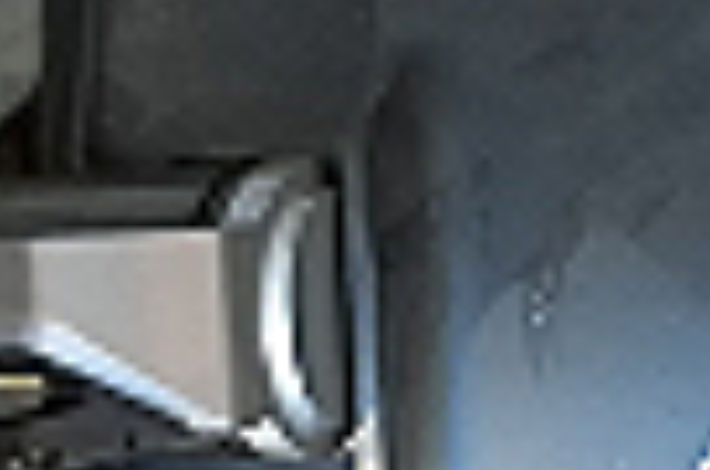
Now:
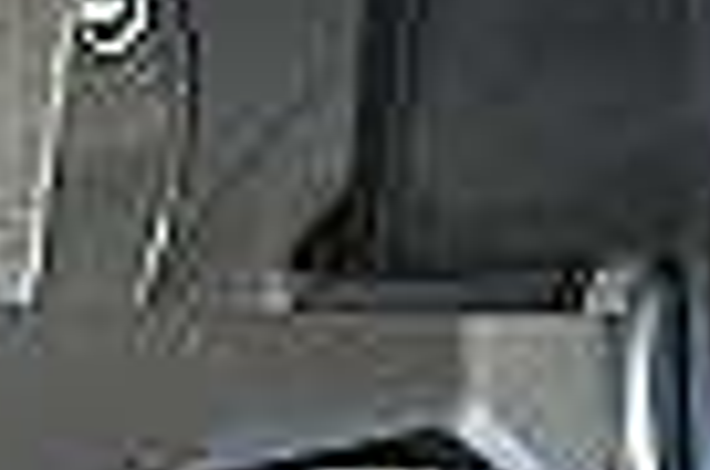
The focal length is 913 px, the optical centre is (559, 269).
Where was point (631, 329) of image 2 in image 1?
[264, 239]
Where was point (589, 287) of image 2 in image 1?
[234, 198]
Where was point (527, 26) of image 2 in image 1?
out of view
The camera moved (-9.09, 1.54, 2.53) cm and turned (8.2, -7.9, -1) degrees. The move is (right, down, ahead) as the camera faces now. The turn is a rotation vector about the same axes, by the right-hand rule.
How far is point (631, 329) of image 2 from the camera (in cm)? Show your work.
Same point in image 1: (264, 239)
Lens distortion: small
Without the rotation = (264, 239) rotated by (-8.2, 7.9, 1) degrees = (396, 365)
Parallax in x = 396 - 631 = -235 px
Pixels from centre = 396 - 559 = -163 px
Depth = (focal length * move right - pixels from centre * move ahead) / parallax = (913 * (-9.09) - (-163) * 2.53) / (-235) = (-8299.17 - (-412.39)) / (-235) = -7886.78 / (-235) = 33.6 cm
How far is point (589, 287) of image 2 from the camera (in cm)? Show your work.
Same point in image 1: (234, 198)
Lens distortion: small
Without the rotation = (234, 198) rotated by (-8.2, 7.9, 1) degrees = (371, 325)
Parallax in x = 371 - 589 = -218 px
Pixels from centre = 371 - 559 = -188 px
Depth = (focal length * move right - pixels from centre * move ahead) / parallax = (913 * (-9.09) - (-188) * 2.53) / (-218) = (-8299.17 - (-475.64)) / (-218) = -7823.53 / (-218) = 35.9 cm
